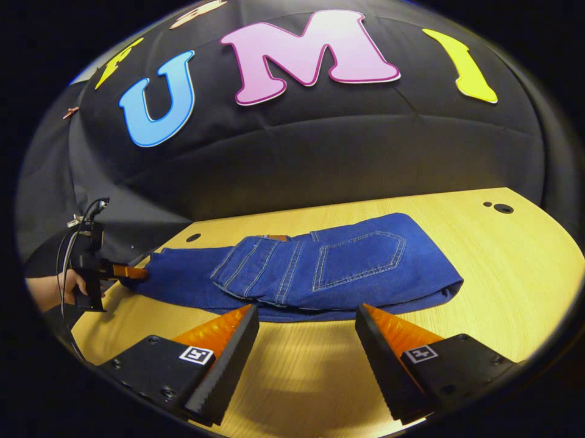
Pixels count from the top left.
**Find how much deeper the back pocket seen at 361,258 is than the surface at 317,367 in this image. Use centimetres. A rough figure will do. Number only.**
11

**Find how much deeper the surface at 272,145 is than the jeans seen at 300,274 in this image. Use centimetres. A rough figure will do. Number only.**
16

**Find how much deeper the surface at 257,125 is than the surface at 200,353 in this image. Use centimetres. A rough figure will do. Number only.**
33

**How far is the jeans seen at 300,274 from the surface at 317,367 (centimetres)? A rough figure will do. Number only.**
14

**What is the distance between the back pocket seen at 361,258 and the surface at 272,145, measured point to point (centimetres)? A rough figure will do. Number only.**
33

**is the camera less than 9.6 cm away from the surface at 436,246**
No

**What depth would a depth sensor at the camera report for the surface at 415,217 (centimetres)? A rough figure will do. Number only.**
34

